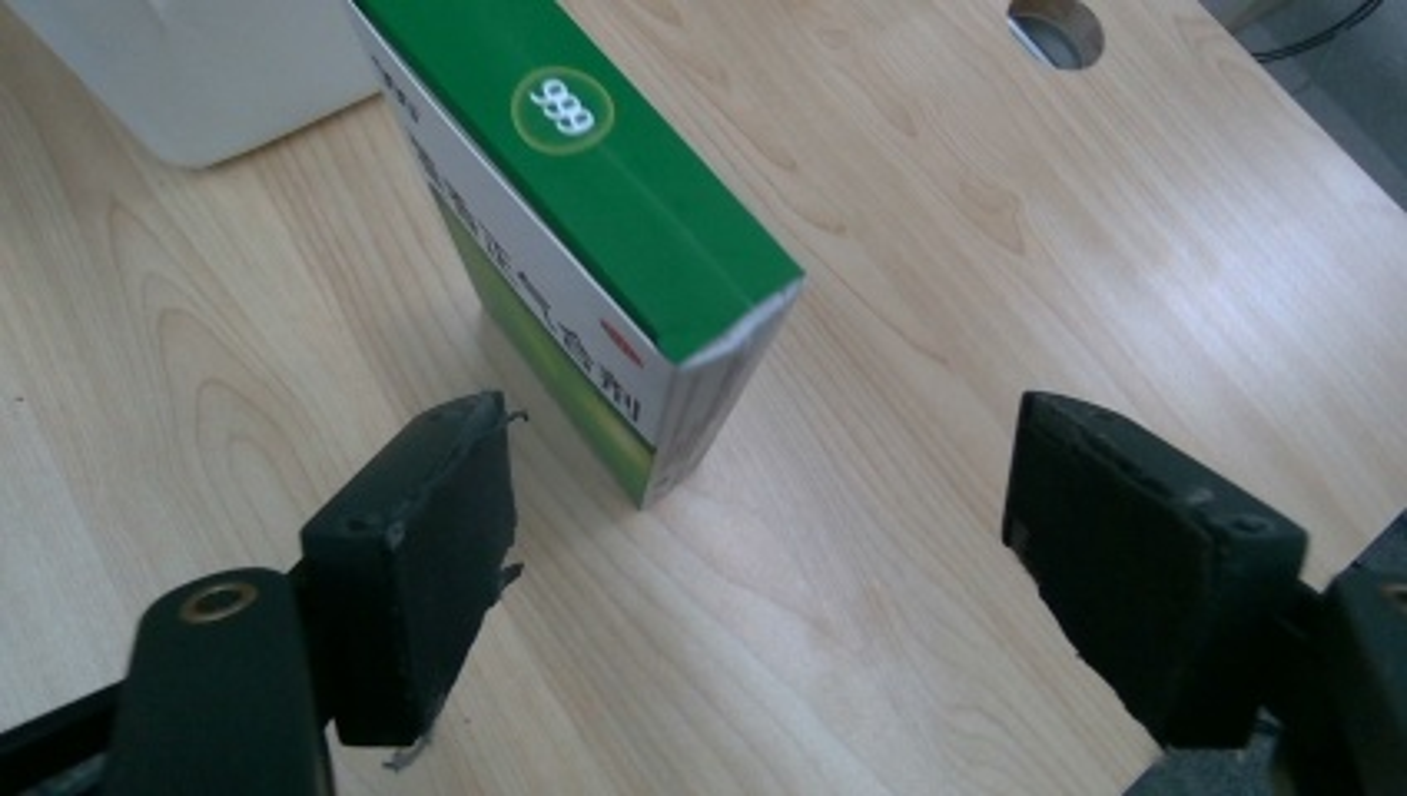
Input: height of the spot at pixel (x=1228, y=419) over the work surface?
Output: 0.000 m
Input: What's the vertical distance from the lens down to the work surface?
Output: 0.241 m
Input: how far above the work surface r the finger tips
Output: 0.134 m
